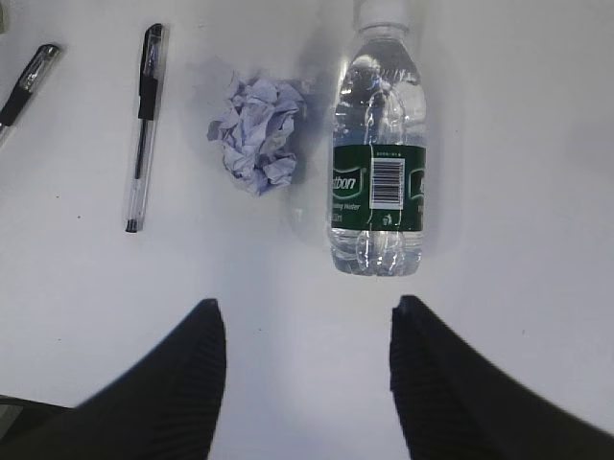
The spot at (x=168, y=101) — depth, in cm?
About 34.9 centimeters
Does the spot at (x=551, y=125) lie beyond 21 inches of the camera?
No
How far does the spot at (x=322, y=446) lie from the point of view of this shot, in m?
About 0.356 meters
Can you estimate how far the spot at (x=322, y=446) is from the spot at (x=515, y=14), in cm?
About 34.5 centimeters
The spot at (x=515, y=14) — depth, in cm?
About 33.8 centimeters
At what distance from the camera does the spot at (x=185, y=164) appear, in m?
About 0.351 meters
